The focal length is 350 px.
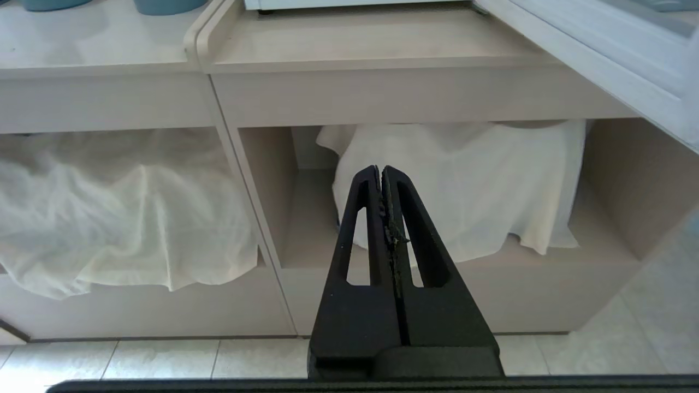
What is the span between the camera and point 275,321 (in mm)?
993

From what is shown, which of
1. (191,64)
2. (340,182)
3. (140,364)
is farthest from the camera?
(140,364)

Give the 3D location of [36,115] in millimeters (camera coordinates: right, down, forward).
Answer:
(-457, -116, 509)

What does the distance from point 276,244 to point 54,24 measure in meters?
0.531

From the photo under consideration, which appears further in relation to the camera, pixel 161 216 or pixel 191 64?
pixel 161 216

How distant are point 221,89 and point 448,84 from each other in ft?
1.009

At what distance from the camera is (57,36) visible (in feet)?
1.724

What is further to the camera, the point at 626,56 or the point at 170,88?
the point at 170,88

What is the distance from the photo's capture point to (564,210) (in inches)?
30.80

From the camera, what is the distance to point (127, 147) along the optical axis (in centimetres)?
79.9

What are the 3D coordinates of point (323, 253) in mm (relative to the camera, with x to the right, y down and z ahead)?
(-64, 135, 828)

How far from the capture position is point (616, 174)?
842 millimetres

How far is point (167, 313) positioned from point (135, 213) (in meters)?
0.342

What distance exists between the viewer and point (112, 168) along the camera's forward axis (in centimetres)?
75.2

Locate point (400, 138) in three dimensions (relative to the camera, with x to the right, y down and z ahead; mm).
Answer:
(94, -109, 664)

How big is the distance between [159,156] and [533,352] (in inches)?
44.79

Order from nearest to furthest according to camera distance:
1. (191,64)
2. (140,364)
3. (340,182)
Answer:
(191,64) → (340,182) → (140,364)

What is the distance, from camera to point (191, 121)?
20.60 inches

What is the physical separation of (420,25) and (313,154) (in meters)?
0.560

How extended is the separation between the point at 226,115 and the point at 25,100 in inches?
10.81

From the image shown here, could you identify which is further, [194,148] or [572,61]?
[194,148]

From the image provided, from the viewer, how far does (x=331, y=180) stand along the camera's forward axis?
99.6 cm

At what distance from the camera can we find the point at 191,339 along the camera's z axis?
108.5cm
